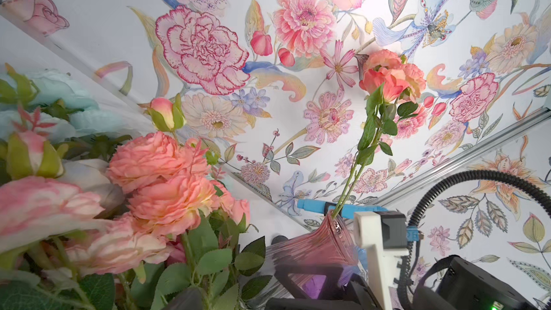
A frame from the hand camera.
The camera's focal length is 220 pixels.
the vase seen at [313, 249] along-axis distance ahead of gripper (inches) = 9
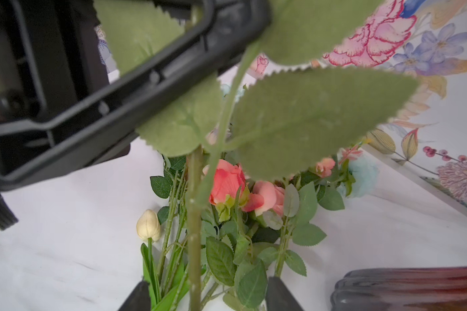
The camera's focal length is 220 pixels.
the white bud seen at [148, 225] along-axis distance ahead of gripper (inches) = 7
